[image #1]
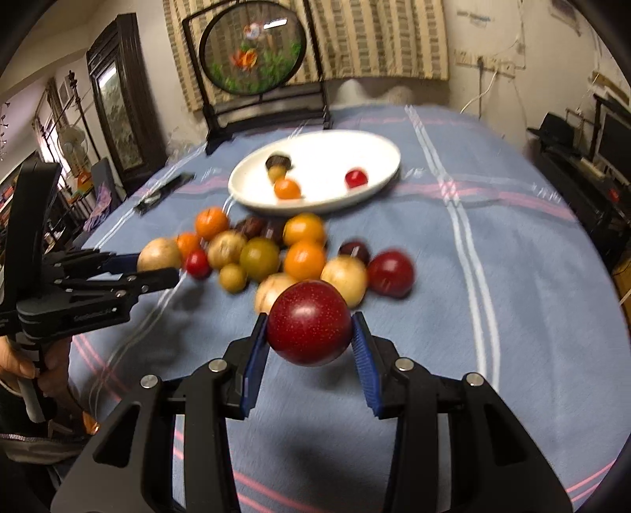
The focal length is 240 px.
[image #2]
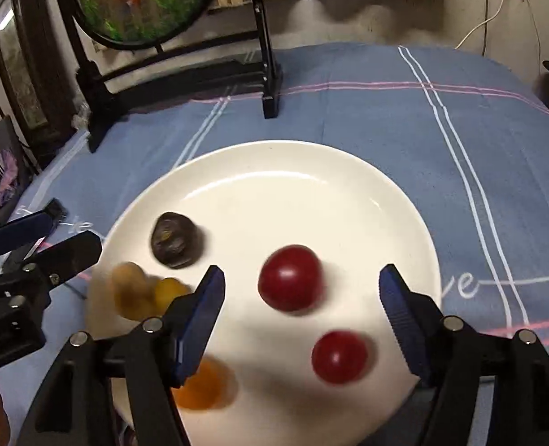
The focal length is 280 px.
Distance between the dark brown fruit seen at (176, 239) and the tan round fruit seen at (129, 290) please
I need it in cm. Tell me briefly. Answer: Looks like 5.6 cm.
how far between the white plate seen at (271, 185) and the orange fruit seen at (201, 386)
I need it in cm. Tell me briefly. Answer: The distance is about 16.9 cm.
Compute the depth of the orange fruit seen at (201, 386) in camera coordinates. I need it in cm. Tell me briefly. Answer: The depth is 13.0 cm.
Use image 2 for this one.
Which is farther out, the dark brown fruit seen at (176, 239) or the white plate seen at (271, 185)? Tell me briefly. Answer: The white plate is deeper.
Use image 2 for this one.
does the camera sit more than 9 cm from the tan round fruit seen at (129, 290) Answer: yes
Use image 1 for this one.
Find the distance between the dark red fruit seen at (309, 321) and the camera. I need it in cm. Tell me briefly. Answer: 9.4 cm.
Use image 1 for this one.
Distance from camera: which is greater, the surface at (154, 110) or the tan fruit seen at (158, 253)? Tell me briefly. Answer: My answer is the surface at (154, 110).
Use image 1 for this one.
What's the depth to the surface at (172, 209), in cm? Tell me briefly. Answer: Roughly 38.6 cm from the viewpoint.
